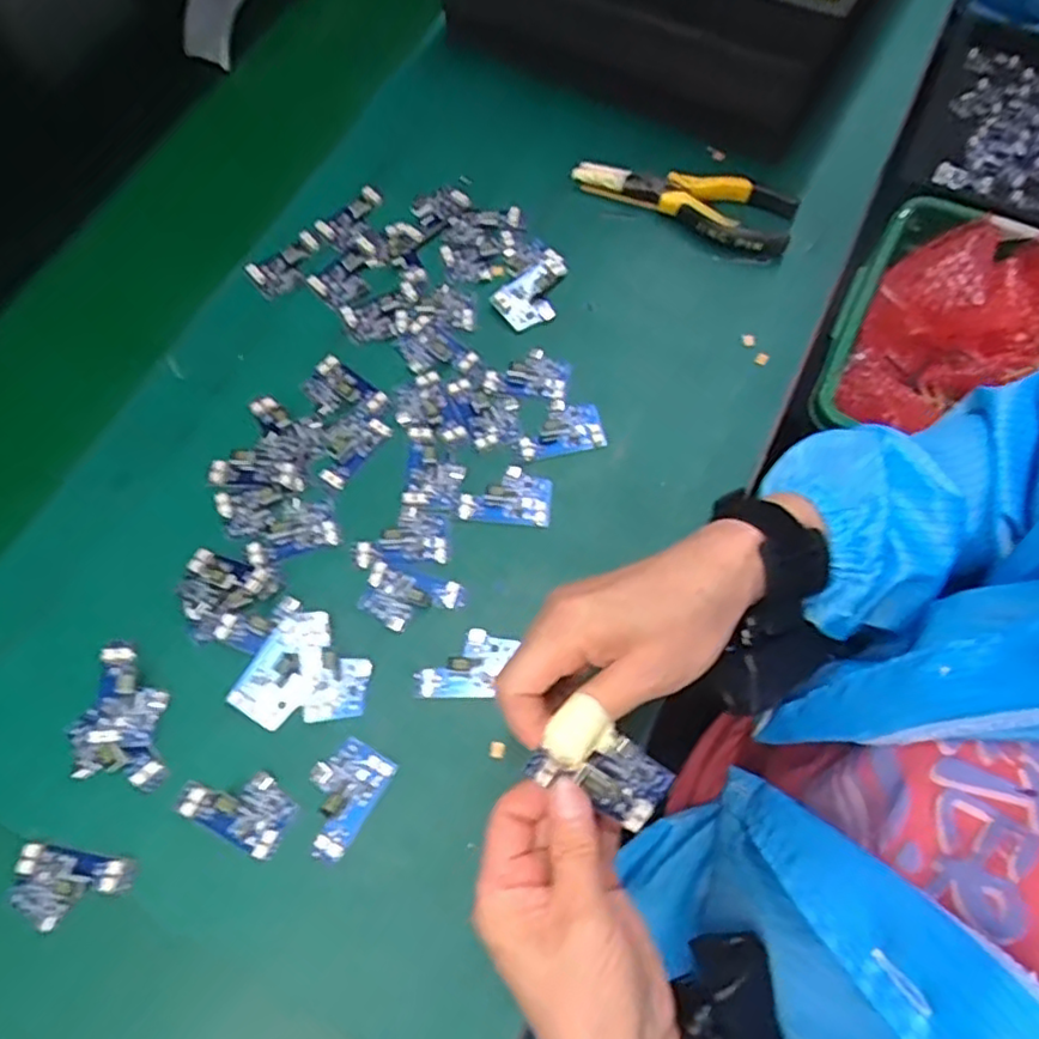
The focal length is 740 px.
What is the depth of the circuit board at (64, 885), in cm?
37.3
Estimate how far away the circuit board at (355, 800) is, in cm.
38.7
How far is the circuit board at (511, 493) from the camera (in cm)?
45.6
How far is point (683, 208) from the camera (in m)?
0.52
